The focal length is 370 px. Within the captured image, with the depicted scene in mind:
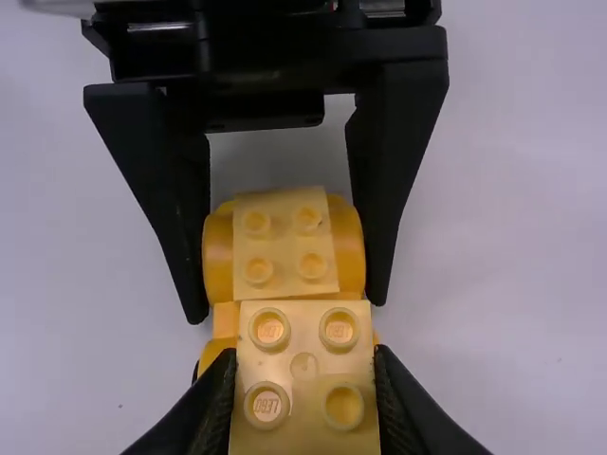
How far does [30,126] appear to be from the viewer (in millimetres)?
188

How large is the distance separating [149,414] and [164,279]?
50 millimetres

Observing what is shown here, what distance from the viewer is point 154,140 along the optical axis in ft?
0.338

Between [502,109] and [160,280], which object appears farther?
[502,109]

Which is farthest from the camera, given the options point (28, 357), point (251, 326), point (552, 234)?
point (552, 234)

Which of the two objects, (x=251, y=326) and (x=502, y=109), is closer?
(x=251, y=326)

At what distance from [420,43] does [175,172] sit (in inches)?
3.04

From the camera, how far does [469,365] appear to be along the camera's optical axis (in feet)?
0.456

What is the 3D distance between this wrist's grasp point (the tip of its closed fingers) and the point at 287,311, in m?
0.015

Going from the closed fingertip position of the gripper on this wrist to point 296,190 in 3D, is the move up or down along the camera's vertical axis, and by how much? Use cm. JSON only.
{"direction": "up", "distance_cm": 4.8}

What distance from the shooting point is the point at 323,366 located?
0.088 metres

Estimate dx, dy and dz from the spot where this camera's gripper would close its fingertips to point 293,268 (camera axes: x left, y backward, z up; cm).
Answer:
(0.4, -1.2, 2.4)

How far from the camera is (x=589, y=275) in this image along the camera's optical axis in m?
0.158

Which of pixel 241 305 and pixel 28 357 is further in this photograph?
pixel 28 357

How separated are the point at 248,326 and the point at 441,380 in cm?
8.4

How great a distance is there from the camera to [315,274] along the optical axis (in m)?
0.106

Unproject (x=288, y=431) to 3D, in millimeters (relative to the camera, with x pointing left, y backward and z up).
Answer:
(3, -80, -43)

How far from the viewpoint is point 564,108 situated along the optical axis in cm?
20.5

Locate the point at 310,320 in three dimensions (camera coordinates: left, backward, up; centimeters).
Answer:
(-0.1, -9.4, -2.2)

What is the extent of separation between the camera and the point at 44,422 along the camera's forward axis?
12.6 centimetres

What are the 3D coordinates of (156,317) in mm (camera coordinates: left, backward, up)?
(58, -145, -33)

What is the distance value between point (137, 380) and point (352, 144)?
116 millimetres

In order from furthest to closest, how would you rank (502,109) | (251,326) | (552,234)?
(502,109) > (552,234) > (251,326)

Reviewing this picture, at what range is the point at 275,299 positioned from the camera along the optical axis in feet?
0.340

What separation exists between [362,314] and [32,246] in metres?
0.146

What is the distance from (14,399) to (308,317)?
0.115 meters

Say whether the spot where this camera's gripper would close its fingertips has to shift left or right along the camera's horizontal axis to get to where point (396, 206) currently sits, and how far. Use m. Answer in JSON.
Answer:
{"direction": "right", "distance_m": 0.028}
